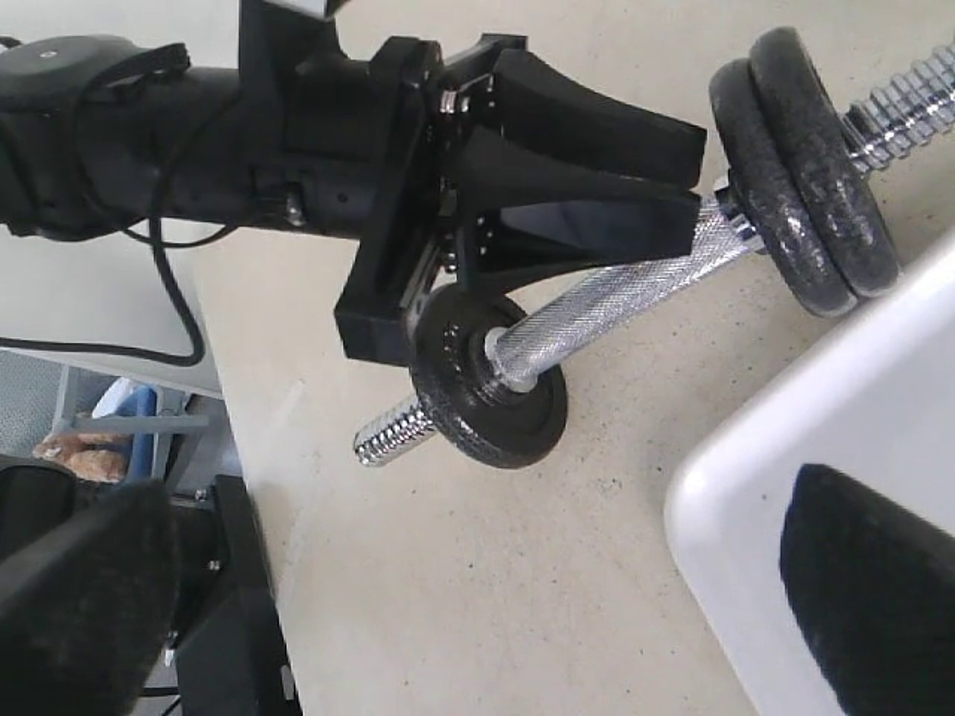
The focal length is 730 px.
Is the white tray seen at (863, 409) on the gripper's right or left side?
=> Should be right.
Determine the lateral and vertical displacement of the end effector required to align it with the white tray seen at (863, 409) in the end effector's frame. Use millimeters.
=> It's 134 mm to the right and 43 mm down.
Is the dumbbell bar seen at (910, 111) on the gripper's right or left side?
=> Should be right.
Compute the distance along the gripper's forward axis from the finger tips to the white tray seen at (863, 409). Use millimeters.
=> 128 mm from the fingertips.
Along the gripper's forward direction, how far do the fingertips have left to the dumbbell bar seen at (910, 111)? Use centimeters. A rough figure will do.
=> Roughly 11 cm ahead of the tips.
